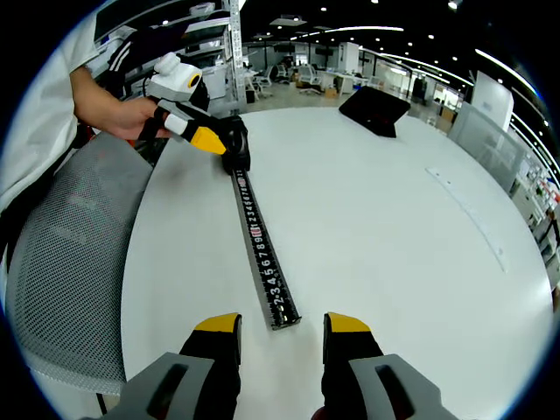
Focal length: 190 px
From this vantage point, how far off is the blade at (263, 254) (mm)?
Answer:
184
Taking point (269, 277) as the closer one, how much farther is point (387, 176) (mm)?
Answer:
124
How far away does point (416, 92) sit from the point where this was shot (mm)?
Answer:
3423
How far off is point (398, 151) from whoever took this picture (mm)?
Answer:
360
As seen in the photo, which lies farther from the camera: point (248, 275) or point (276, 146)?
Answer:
point (276, 146)
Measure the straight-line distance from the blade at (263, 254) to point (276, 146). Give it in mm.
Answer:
247
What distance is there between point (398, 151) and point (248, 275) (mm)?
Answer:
425
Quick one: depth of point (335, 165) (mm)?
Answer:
304
